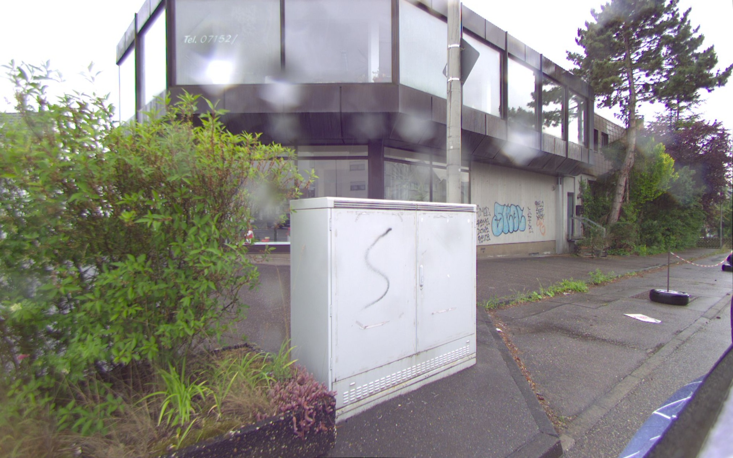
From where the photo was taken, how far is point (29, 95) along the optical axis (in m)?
1.75

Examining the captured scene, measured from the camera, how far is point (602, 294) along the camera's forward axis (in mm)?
8317

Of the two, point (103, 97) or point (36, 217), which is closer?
point (36, 217)

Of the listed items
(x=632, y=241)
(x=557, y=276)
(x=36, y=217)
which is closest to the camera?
(x=36, y=217)

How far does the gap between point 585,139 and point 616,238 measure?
15.9 ft

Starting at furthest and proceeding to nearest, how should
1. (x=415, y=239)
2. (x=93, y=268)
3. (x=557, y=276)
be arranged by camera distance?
(x=557, y=276) > (x=415, y=239) > (x=93, y=268)

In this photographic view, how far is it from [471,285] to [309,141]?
18.0 feet

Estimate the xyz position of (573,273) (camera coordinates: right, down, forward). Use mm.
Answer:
(5767, 1288, 10326)

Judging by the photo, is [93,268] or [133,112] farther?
[93,268]

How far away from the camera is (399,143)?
34.2 feet

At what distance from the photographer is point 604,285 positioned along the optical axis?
30.4ft

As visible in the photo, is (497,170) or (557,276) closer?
(557,276)

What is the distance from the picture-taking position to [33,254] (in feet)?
5.78

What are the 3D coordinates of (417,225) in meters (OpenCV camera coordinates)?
(0.46, 0.01, 3.14)

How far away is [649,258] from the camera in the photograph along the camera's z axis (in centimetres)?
1621

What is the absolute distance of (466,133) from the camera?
13.1 ft

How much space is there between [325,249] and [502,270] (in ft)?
28.8

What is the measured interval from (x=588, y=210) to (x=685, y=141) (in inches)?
441

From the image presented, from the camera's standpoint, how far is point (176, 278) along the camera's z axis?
7.55m

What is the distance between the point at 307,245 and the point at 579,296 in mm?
7293

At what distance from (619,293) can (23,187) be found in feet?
31.3

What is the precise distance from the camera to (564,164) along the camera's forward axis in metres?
16.0

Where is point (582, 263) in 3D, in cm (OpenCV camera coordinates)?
(756, 128, 1300)
